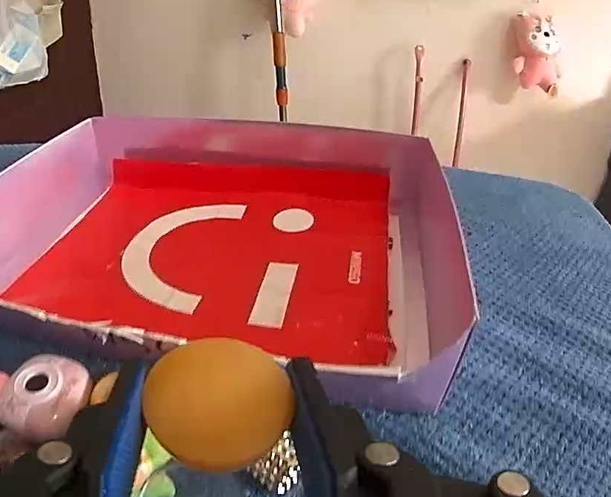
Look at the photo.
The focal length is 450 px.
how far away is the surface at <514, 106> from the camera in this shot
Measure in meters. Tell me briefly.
The surface at <514, 106> is at a depth of 1.30 meters.
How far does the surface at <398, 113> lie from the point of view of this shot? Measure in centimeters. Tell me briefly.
Relative to the camera, the surface at <398, 113> sits at a depth of 137 centimeters.
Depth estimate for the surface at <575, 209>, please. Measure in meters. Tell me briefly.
From the lens, the surface at <575, 209> is about 0.44 meters away.
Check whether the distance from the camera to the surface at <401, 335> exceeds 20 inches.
no
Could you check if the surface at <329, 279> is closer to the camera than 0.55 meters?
yes
